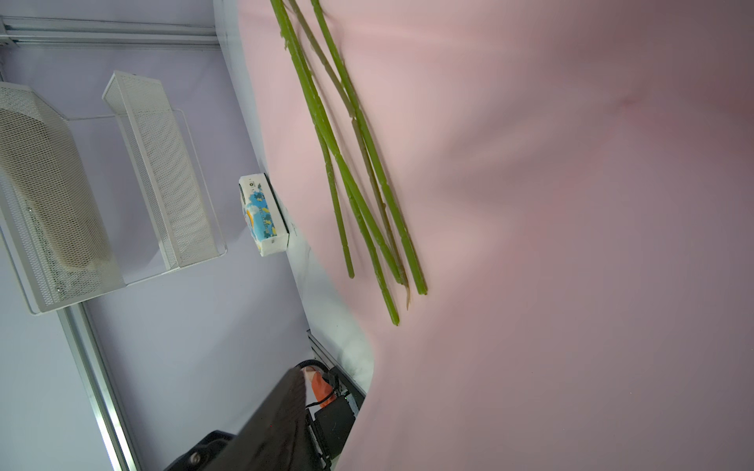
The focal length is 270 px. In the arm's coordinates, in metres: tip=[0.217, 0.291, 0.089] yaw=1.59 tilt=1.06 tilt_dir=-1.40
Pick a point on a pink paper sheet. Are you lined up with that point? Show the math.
Pink paper sheet: pixel (561, 120)
Going straight down, the gripper lands at: (497, 299)
Gap right in the image ≈ -0.002 m
Gap up in the image ≈ 0.074 m
Image right, in the arm's axes = (cos(yaw), sin(yaw)) = (cos(1.59), sin(1.59)) = (-0.019, 1.000)
Image up, in the arm's axes = (-sin(yaw), cos(yaw)) = (-1.000, -0.019)
Move = gap right · image right + gap up · image up = -0.002 · (-0.019, 1.000) + 0.074 · (-1.000, -0.019) = (-0.074, -0.003) m
Target = tip + move = (0.217, 0.291) + (-0.074, -0.003) = (0.143, 0.288) m
Distance to move = √((-0.074)² + (-0.003)²) = 0.074 m
Lined up (within 0.02 m)? 0.074 ≥ 0.02, so no
